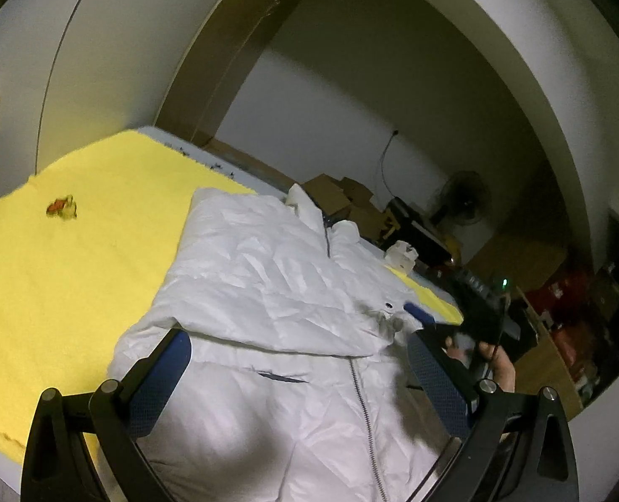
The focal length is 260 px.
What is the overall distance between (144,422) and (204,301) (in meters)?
0.179

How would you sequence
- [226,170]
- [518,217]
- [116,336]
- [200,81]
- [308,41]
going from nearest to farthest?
[116,336]
[226,170]
[200,81]
[308,41]
[518,217]

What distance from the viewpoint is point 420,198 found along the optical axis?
2.089m

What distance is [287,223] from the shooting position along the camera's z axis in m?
0.526

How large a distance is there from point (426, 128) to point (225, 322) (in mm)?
2090

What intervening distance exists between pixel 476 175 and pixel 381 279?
1644 millimetres

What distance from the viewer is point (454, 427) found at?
6.1 cm

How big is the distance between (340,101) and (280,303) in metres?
1.764

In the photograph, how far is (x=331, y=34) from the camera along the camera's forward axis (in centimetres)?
133.2

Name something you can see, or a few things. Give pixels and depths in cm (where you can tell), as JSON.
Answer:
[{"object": "white puffer jacket", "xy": [263, 292], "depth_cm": 32.6}, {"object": "standing fan", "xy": [464, 198], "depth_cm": 170.6}, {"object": "collar", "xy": [309, 209], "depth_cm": 61.4}, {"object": "yellow blanket", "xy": [74, 276]}]

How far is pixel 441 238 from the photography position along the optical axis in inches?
74.66

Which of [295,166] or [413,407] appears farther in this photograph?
[295,166]

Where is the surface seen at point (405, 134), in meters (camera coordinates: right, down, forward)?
(0.758, -0.906, 1.777)

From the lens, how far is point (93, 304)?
0.204 m

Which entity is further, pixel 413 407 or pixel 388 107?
pixel 388 107

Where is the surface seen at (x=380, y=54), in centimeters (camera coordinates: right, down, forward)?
(52.9, -141.6, 141.7)

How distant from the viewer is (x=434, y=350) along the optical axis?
0.285 ft

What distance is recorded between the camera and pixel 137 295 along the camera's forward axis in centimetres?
25.2
